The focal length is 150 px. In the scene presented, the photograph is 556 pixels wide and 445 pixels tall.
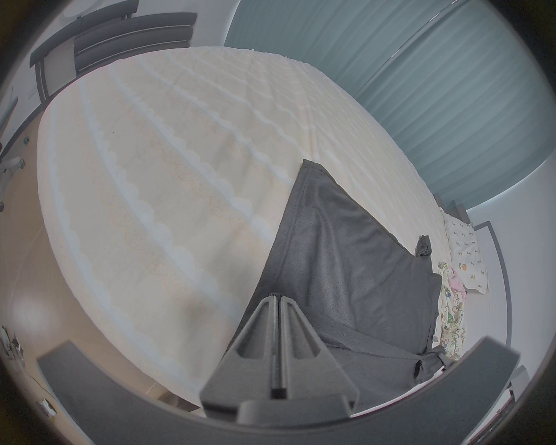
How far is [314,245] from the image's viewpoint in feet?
0.544

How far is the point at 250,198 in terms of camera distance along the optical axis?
0.164 metres

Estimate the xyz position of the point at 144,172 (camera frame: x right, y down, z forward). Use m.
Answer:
(-0.137, -0.052, 0.120)

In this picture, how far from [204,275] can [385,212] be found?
36.6 centimetres

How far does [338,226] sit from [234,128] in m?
0.204

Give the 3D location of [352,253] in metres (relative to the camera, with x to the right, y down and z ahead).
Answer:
(0.104, 0.043, 0.192)

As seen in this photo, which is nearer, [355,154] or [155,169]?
[155,169]

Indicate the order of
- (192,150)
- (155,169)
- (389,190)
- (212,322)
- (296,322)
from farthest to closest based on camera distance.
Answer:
1. (389,190)
2. (192,150)
3. (155,169)
4. (212,322)
5. (296,322)

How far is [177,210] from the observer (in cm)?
12.5

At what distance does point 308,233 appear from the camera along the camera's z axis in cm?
16.8

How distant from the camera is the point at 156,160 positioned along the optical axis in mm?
129

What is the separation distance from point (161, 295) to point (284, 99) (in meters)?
0.419

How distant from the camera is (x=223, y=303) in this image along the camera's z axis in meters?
0.114

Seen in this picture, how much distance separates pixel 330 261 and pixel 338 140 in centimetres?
30.7

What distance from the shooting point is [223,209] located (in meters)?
0.146

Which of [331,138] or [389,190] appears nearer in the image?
[331,138]

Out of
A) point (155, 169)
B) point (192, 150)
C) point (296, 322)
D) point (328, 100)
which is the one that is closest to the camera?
point (296, 322)

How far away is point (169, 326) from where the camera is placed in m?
0.089

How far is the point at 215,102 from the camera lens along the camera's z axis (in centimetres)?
20.0

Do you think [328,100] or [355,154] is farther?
[328,100]

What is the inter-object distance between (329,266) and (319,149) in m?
0.217

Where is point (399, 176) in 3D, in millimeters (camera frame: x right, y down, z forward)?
(500, -187, 495)

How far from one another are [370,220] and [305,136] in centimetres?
19.8
